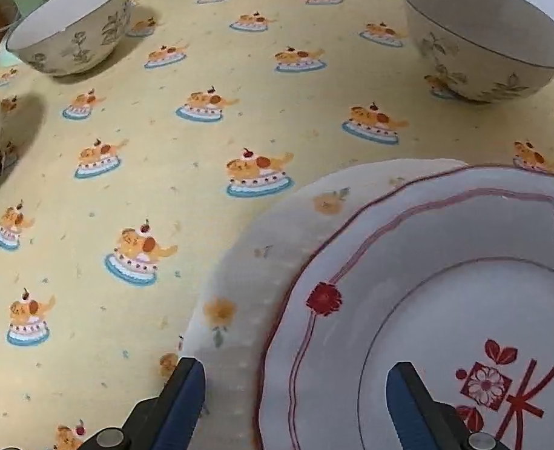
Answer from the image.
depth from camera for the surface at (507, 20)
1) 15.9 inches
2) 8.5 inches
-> 2
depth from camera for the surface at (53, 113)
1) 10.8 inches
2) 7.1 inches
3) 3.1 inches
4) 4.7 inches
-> 1
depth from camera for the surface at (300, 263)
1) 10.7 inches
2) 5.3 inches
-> 2
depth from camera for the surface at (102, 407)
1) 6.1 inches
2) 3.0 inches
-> 1
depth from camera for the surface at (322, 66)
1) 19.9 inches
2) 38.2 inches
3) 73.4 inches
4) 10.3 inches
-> 4
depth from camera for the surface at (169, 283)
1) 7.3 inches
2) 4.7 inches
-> 1
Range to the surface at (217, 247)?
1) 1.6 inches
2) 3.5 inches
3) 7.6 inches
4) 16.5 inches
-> 3
